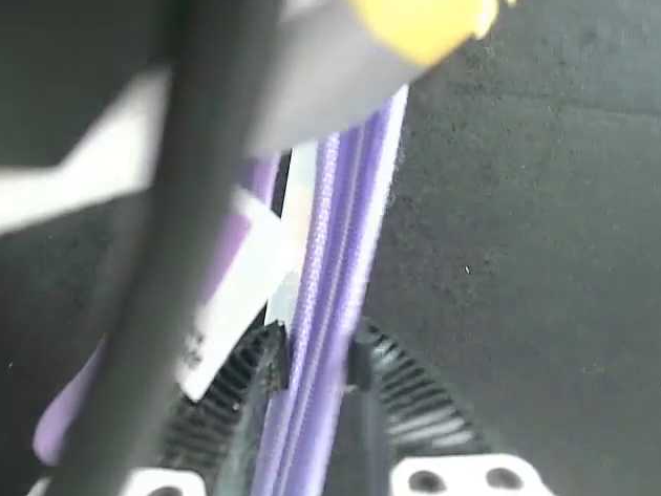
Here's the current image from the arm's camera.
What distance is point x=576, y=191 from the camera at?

33.0 centimeters

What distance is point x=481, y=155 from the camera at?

29.8 centimeters

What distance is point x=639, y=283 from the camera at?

35.7 centimeters

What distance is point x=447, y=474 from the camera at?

7.2 centimeters

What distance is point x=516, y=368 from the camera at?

31.4 centimeters

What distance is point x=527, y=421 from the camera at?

31.9 centimeters

